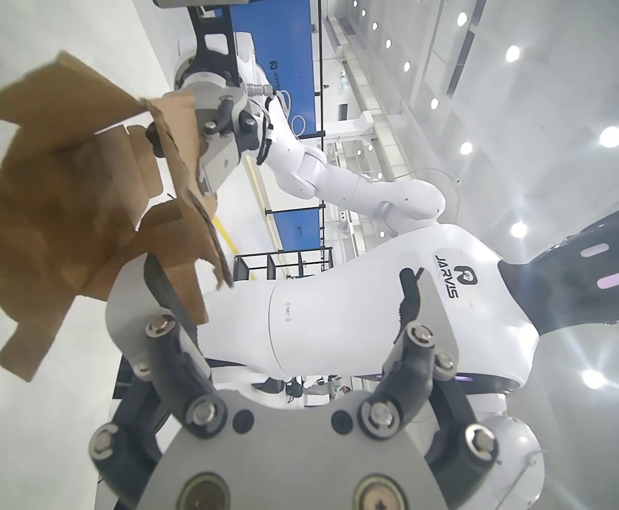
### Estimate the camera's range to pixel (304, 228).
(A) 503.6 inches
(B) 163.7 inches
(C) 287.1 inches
B

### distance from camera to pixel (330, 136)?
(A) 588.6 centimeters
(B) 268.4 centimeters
A

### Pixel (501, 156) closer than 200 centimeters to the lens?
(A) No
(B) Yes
A

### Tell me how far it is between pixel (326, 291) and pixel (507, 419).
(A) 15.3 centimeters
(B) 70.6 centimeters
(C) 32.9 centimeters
C

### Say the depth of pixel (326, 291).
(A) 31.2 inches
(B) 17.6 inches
B

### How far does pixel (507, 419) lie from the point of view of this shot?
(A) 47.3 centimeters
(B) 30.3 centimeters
B

